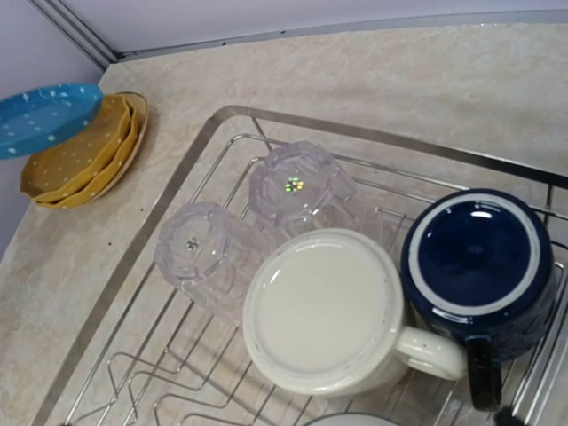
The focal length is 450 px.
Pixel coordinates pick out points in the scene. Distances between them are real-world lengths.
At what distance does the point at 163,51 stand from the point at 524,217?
688 millimetres

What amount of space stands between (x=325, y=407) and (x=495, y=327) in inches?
6.82

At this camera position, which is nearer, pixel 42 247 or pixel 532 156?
pixel 532 156

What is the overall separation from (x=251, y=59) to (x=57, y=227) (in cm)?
37.1

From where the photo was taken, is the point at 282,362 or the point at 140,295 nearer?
the point at 282,362

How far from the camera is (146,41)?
30.07 inches

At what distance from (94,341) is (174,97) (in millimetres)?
351

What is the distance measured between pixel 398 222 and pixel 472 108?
0.132m

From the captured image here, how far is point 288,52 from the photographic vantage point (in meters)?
0.558

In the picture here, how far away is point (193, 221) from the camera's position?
0.334 meters

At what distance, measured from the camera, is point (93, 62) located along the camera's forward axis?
81.3 centimetres

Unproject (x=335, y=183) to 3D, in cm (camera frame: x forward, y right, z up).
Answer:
(29.7, 3.6, 2.0)

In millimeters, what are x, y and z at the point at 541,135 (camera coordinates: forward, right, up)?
(354, 225, 67)

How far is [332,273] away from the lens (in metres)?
0.264

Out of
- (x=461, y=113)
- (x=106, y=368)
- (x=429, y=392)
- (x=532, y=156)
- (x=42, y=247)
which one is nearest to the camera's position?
(x=429, y=392)

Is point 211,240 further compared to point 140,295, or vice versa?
point 140,295

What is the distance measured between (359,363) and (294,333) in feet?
0.146

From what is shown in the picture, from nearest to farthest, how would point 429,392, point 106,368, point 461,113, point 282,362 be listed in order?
point 282,362
point 429,392
point 461,113
point 106,368

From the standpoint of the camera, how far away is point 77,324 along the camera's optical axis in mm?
510

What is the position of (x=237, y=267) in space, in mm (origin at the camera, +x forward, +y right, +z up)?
(319, -30, -38)

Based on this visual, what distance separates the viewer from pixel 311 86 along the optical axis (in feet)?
1.673

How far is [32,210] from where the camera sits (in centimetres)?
68.7

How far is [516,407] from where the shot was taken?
0.899ft
